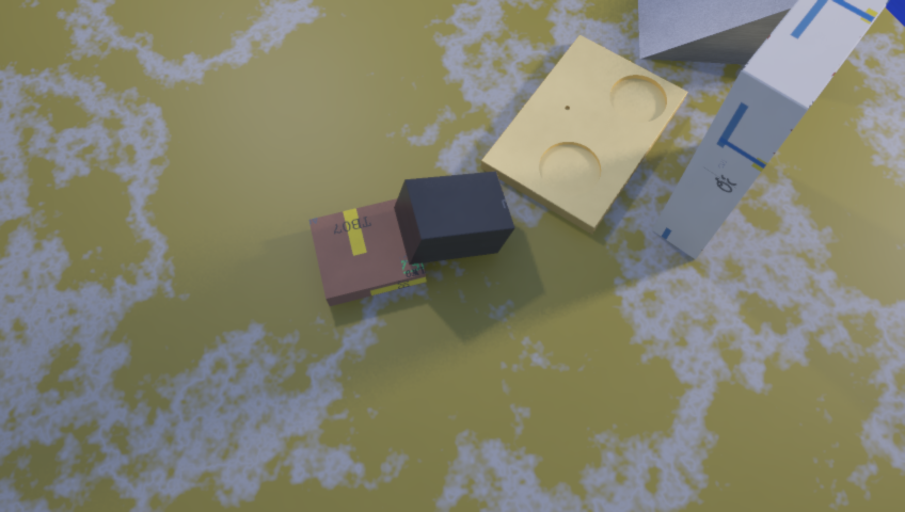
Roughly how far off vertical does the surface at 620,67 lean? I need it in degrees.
90
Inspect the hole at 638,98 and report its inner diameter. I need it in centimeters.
5
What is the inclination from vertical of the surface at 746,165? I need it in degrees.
0
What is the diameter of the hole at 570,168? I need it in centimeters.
5
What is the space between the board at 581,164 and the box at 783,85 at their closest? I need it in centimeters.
4
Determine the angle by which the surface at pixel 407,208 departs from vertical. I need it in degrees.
17
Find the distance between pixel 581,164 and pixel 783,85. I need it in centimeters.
22
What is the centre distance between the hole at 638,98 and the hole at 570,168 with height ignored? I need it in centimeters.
9
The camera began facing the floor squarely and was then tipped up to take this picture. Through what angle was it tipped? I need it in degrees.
23
